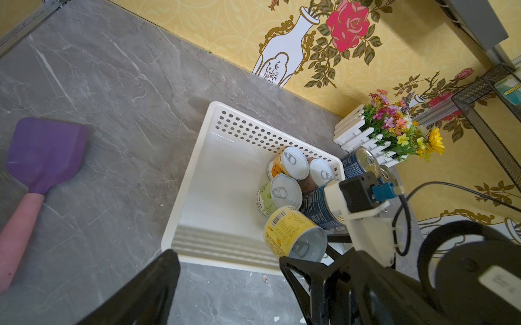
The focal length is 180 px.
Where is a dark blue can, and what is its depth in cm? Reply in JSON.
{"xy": [313, 208], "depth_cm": 35.8}
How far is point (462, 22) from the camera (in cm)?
35.2
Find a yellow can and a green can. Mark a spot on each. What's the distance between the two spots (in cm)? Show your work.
Yellow can: pixel (295, 238), depth ≈ 24.7 cm
Green can: pixel (281, 192), depth ≈ 35.8 cm
Difference across the image ≈ 4.0 cm
Depth difference = 35.8 - 24.7 = 11.1 cm
Total distance = √(difference across the image² + depth difference²) = √(4.0² + 11.1²) = 11.8 cm
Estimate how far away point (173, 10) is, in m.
0.47
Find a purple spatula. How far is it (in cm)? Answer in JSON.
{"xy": [47, 143], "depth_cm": 25.9}
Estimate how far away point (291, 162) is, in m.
0.40
